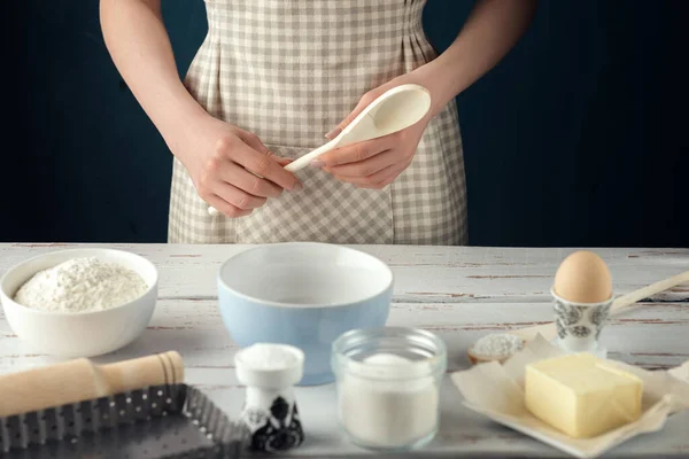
Q: Estimate how far from the lens the white egg cup seen at (580, 325) is.
a) 77.2cm
b) 161.7cm
c) 111.8cm
d) 53.4cm
A: c
Q: Estimate how far from the lens the stick of butter seen at (582, 395) is.
a) 99.7cm
b) 66.4cm
A: a
Q: Estimate how far from the lens the wooden spoon seen at (373, 123) is.
a) 257.5cm
b) 127.0cm
c) 62.6cm
A: b
Q: Estimate how far from the lens the light blue mixing bowl seen at (303, 297) is.
a) 11.9cm
b) 119.9cm
c) 25.7cm
d) 55.5cm
A: b
Q: Estimate how far from the lens the glass jar seen at (389, 386) is.
a) 148.5cm
b) 220.4cm
c) 67.4cm
d) 100.0cm
A: d
Q: Estimate how far from the lens the point at (521, 319) is.
a) 79.7cm
b) 122.0cm
c) 285.5cm
d) 186.6cm
A: b
Q: Calculate the distance from the wooden spoon seen at (373, 123) to the glass jar seen at (389, 386).
a) 51.5cm
b) 33.9cm
A: b
